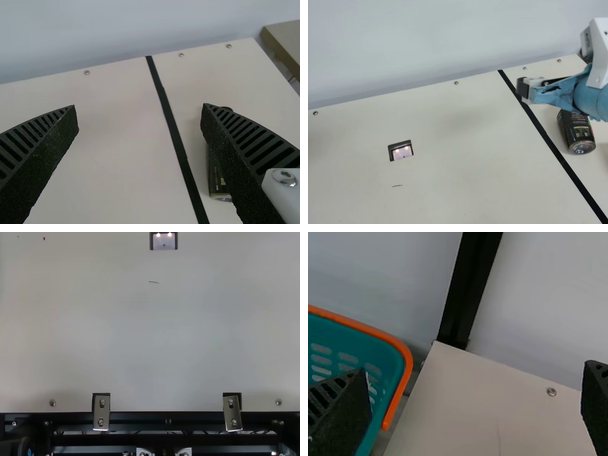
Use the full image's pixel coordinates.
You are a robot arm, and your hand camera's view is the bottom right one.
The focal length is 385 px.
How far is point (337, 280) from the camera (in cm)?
56.0
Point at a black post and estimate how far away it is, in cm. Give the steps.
Position in the image: (485, 232)
Edges: (462, 236), (498, 247)
Span in the image = √((498 − 462)² + (247 − 236)²) = 38 px
Real span ≈ 4.3 cm
Depth = focal length × real span ÷ span in the image = 385 × 4.3 ÷ 38 = 43.6 cm
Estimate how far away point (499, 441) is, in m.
0.477
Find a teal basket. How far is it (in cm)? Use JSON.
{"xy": [315, 314], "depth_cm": 46.8}
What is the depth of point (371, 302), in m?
0.579
